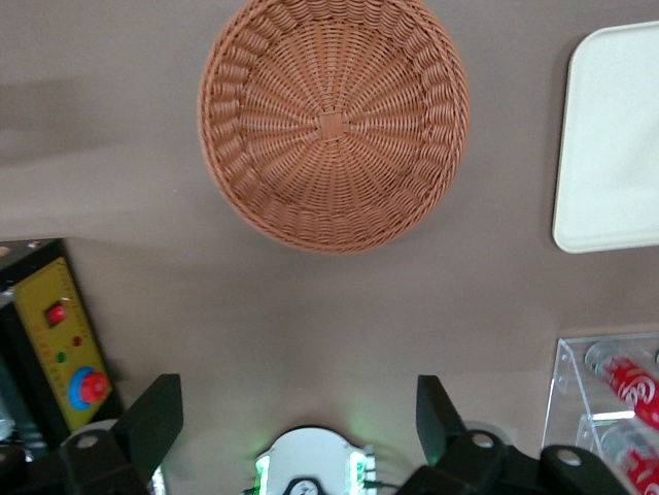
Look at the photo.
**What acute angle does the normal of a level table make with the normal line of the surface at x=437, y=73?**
about 64°

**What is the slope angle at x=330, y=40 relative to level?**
about 2°

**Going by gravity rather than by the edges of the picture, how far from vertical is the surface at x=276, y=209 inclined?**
about 33°

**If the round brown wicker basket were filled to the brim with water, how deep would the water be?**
about 4 cm

